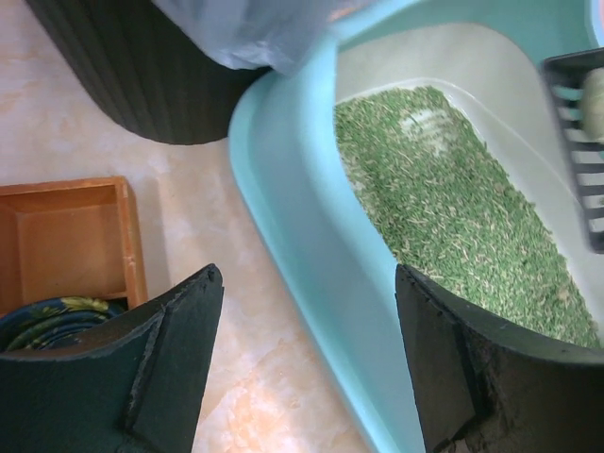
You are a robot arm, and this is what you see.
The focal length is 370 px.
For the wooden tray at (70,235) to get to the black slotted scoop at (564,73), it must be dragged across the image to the right.
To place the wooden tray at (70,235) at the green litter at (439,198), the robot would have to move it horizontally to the right in the image.
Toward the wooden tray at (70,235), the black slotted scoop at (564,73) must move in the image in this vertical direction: down.
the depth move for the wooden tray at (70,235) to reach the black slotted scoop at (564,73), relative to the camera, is closer
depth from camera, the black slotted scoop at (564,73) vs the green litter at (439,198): closer
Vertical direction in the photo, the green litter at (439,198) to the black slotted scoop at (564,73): up.
